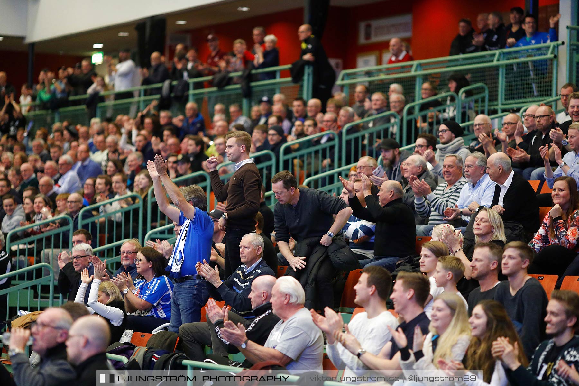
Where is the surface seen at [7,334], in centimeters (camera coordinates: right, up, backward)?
(-179, -90, -934)

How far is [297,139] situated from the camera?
21.4 metres

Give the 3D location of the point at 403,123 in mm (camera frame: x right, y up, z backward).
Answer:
(1596, 970, -20531)

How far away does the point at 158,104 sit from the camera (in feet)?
98.2

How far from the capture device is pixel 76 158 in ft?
88.4

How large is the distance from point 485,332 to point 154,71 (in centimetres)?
2286

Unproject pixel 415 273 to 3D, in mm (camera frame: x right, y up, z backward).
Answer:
(846, -544, -9859)

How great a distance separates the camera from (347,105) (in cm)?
2367

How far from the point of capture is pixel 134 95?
33.2m

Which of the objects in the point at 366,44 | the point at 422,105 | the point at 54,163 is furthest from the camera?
the point at 366,44

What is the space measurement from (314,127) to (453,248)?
30.5 feet

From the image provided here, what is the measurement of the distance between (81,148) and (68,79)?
10.6 metres

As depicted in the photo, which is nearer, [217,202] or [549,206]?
[549,206]

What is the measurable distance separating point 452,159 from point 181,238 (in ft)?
12.4

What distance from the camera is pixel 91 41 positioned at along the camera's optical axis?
139 feet

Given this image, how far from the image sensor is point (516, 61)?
67.0 ft

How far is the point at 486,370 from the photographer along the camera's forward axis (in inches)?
350

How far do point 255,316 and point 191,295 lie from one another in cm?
175

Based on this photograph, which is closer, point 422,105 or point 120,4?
point 422,105

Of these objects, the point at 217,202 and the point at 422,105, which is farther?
the point at 422,105

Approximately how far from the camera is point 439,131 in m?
17.9

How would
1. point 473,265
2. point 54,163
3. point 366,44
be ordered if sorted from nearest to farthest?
point 473,265 < point 54,163 < point 366,44

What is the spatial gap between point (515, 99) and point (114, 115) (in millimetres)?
14167
